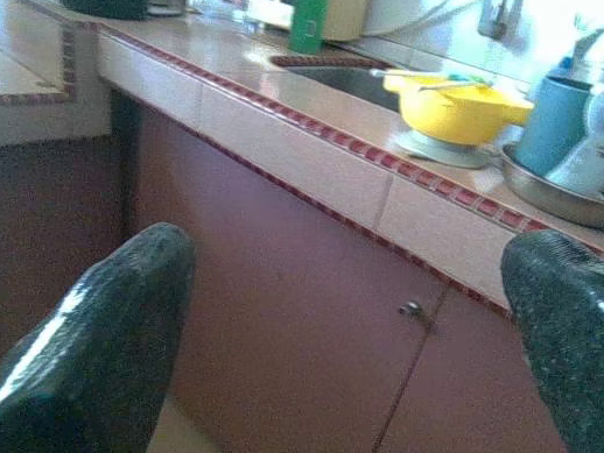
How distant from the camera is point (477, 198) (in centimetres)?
37.8

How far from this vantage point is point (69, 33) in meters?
0.700

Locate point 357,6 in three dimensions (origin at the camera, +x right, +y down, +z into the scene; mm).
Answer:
(114, -453, 960)

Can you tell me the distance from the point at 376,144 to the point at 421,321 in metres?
0.198

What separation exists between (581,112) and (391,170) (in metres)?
0.153

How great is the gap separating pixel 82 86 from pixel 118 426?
0.789 meters

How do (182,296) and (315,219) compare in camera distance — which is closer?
(182,296)

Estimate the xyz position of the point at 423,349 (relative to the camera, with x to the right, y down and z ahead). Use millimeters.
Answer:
(132, 134, 509)

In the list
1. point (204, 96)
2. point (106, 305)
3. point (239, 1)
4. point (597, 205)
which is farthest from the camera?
point (239, 1)

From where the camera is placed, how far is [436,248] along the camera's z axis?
0.403 m

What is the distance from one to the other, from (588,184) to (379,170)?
0.555 ft

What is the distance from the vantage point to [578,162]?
36.0cm

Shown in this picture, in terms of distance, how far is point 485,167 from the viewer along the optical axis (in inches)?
17.60

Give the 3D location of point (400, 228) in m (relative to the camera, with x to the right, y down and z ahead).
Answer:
(0.089, 0.002, 0.424)

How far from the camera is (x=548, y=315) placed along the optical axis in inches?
3.18

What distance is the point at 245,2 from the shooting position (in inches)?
39.76

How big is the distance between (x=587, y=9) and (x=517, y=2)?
4.59 inches

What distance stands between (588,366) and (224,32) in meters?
0.925

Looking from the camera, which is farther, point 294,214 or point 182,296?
point 294,214

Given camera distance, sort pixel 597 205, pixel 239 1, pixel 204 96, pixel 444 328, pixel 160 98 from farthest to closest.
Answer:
pixel 239 1, pixel 160 98, pixel 204 96, pixel 444 328, pixel 597 205

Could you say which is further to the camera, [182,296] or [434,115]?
[434,115]

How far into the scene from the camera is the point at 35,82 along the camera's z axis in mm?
757

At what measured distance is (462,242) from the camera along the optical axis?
0.384 m
